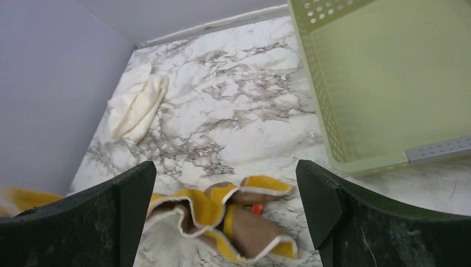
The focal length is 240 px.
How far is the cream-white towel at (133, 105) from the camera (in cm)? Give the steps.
True size ≈ 19.5 cm
Edge pixels: (115, 139), (151, 74)
Size in the image = √((151 − 115)² + (139 − 74)²) = 74 px
Depth = focal length × true size / size in the image = 240 × 19.5 / 74 = 63.2 cm
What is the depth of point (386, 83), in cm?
31.9
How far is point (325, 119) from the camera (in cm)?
27.0
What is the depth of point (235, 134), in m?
0.430
